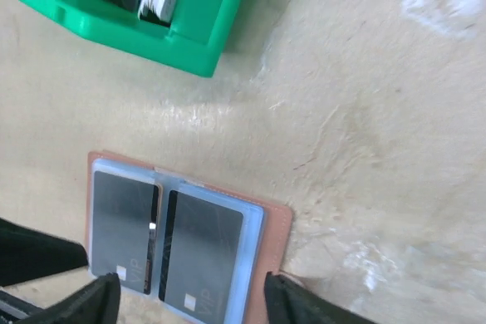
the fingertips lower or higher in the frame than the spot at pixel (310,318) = Higher.
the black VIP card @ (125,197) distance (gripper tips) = 123 mm.
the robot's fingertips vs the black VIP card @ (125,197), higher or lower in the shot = Lower.
